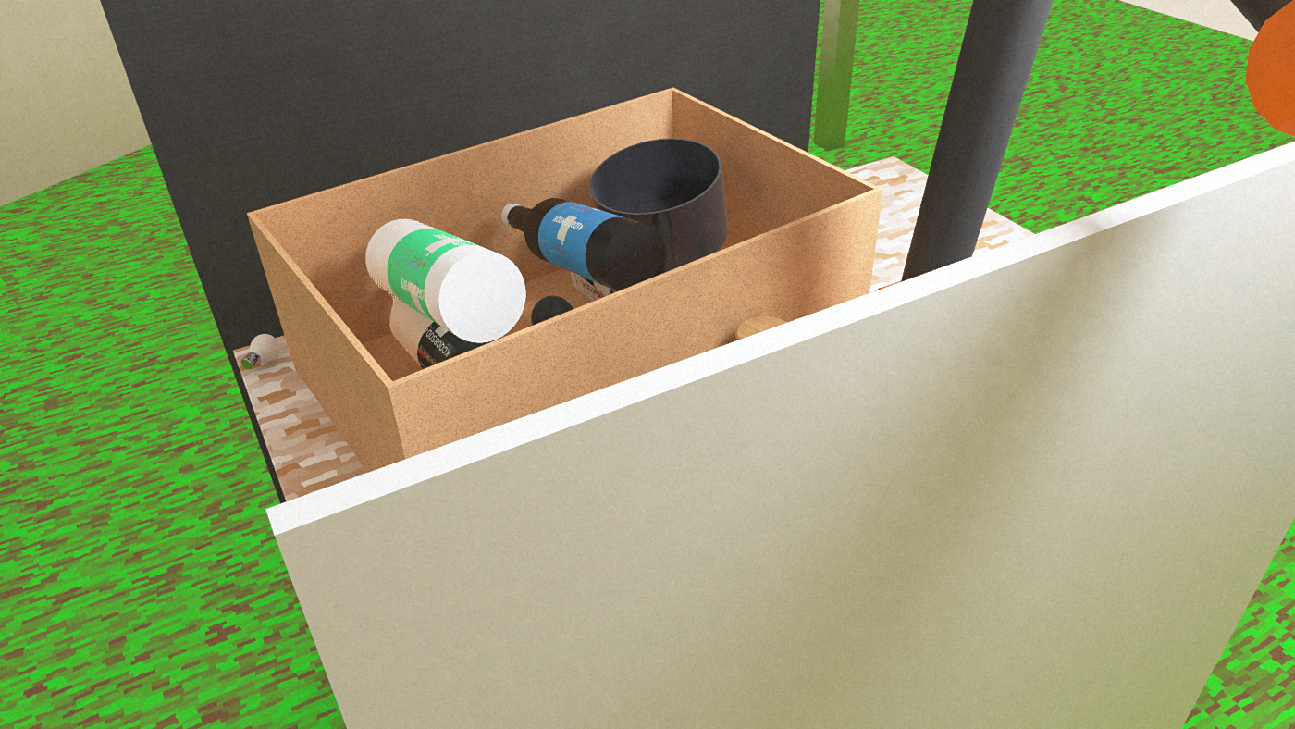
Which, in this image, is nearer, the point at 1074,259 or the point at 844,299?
the point at 1074,259

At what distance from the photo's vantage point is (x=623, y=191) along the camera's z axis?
4.302ft

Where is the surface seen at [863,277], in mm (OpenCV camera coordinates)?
(259, -105, 1156)

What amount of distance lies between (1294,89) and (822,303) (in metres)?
0.596

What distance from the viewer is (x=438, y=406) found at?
0.869m

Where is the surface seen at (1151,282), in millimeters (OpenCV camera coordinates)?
(387, -63, 741)

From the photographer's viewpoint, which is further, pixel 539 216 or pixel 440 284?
pixel 539 216

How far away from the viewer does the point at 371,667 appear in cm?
54.2

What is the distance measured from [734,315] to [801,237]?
0.112m

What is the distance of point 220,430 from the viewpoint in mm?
2542

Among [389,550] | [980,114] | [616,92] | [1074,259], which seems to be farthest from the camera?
[616,92]

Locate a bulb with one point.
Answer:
(261,351)

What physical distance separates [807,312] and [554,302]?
0.319 meters

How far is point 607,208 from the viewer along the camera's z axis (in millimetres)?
1186

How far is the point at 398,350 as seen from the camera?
1.244 metres

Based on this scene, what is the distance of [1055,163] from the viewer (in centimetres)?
366.7

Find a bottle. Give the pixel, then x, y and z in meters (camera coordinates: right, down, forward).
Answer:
[590,241], at (-0.059, -0.128, 1.009)

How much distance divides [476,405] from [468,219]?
436mm

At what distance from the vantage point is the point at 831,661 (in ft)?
2.659
